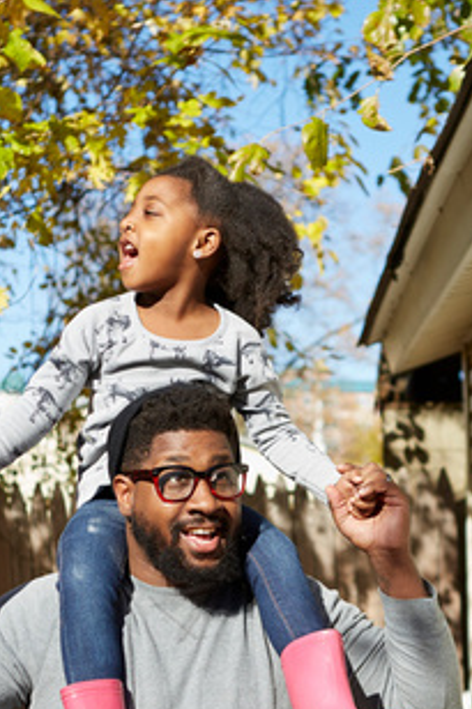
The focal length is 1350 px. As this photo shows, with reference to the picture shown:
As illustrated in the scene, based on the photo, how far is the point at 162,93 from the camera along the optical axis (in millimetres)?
7628

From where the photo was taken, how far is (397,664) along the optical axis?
2.46m

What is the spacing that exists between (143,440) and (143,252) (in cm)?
72

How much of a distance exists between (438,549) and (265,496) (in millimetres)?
1192

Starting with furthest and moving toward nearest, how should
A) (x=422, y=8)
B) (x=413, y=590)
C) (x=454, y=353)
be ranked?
(x=454, y=353) → (x=422, y=8) → (x=413, y=590)

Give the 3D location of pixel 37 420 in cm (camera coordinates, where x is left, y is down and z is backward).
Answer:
(44, 15, -298)

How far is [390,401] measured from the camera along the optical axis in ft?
29.0

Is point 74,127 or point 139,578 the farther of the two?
point 74,127

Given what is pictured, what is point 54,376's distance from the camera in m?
3.10

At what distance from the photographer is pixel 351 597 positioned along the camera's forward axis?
28.9 ft

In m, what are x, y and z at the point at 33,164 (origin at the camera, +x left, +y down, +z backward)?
(0.79, -0.74, -5.40)

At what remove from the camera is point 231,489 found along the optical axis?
2.50 m

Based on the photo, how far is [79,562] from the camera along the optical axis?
100 inches

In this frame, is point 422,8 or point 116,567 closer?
point 116,567

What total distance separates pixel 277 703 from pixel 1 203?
545 centimetres

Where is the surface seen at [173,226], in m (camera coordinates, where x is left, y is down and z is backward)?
(0.14, -0.29, -3.16)

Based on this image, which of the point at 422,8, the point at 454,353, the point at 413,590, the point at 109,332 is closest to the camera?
the point at 413,590

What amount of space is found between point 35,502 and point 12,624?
6408mm

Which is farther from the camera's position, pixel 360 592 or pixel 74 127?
pixel 360 592

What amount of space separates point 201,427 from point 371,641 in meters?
0.60

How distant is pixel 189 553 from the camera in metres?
2.43

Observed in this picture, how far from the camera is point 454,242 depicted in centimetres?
481

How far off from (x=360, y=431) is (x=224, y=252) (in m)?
39.8
